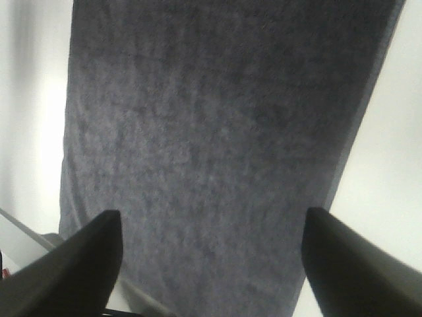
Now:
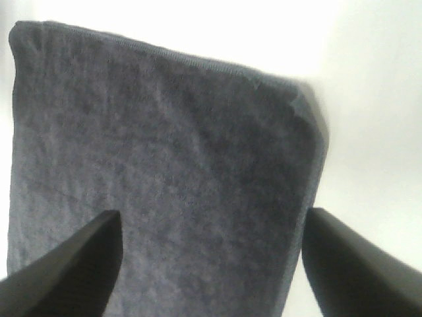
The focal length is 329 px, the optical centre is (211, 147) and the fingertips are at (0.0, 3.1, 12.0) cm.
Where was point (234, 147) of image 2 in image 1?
out of view
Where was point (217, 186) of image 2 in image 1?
[303, 4]
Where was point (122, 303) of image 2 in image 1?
[191, 150]
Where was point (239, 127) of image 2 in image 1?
out of view
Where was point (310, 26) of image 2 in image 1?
out of view
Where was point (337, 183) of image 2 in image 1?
out of view
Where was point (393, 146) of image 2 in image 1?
out of view
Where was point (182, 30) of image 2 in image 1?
out of view
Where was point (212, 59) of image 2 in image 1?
out of view
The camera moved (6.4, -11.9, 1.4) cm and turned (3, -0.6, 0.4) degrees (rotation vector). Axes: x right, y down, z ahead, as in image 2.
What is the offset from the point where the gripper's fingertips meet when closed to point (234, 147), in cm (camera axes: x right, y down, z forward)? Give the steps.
Same point in image 1: out of view, so can't triangulate
Estimated depth ≈ 22.9 cm
Right of the camera = (x - centre x) × depth / focal length = (234 - 211) × 22.9 / 329 = 1.6 cm
Down from the camera = (y - centre y) × depth / focal length = (147 - 147) × 22.9 / 329 = 0.0 cm
From the fingertips = (right, down, depth) - fingertips = (1.6, 0.0, 22.9) - (0.0, 3.1, 12.0) = (1.6, -3.1, 10.9) cm
Is that point where the fingertips would close? no
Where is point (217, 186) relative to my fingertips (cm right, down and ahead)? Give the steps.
Same point in image 1: (303, 4)
Lens distortion: small
Without the rotation = (303, 4) rotated by (-3, 0.6, -0.4) degrees = (304, 23)
Shift in y = 23 - 186 = -163 px
Pixels from centre = 23 - 147 = -124 px
Depth = (focal length × move down - pixels from centre × move ahead) / shift = (329 × (-11.9) - (-124) × 1.4) / (-163) = (-3915.1 - (-173.6)) / (-163) = -3741.5 / (-163) = 23.0 cm
Right of the camera = (x - centre x) × depth / focal length = (217 - 211) × 23.0 / 329 = 0.4 cm
Down from the camera = (y - centre y) × depth / focal length = (186 - 147) × 23.0 / 329 = 2.7 cm
From the fingertips = (right, down, depth) - fingertips = (0.4, 2.7, 23.0) - (0.0, 3.1, 12.0) = (0.4, -0.4, 11.0) cm
Is that point where the fingertips would close? no
